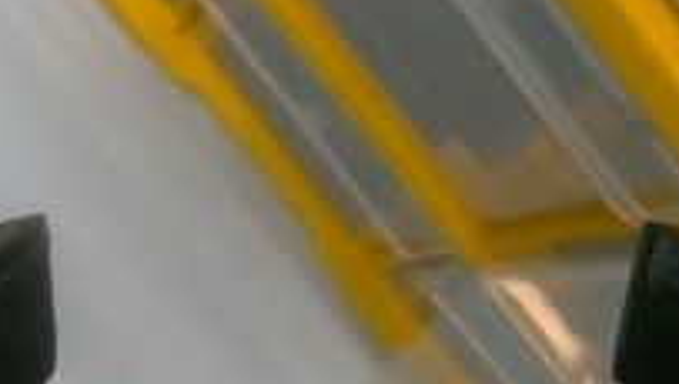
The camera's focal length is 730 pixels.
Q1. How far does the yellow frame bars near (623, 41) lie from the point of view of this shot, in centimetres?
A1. Measured from the camera, the yellow frame bars near (623, 41) is 12.9cm away.

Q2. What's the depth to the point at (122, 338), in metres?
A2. Relative to the camera, the point at (122, 338) sits at a depth of 0.293m.

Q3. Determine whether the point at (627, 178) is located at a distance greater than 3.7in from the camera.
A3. yes

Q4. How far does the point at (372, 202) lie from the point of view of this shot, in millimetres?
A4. From the lens, the point at (372, 202) is about 233mm away.

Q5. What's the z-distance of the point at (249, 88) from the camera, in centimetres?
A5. In camera coordinates, the point at (249, 88) has a depth of 28.3cm.

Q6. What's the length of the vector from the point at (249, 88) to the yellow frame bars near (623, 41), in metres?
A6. The point at (249, 88) and the yellow frame bars near (623, 41) sit about 0.176m from each other.

